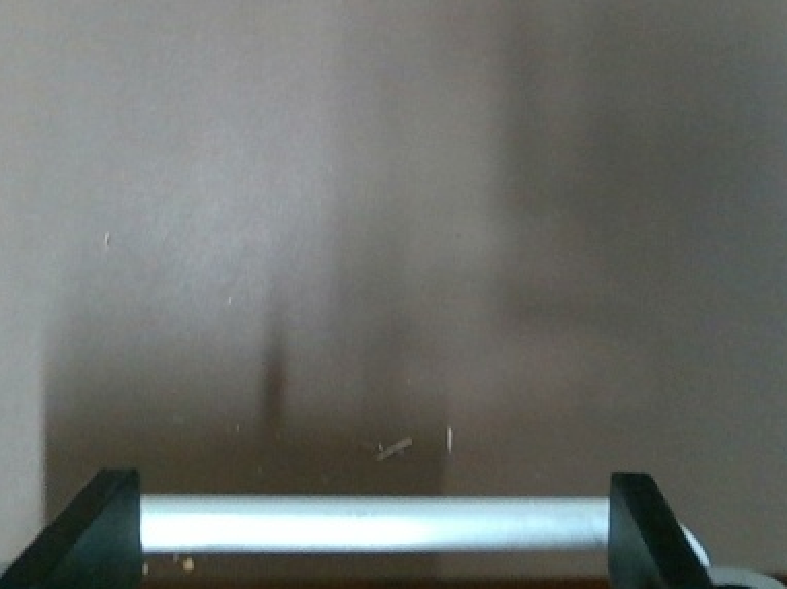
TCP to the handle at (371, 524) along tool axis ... 7.0 centimeters
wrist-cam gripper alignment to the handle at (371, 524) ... left by 0.6 centimeters; down by 4.4 centimeters
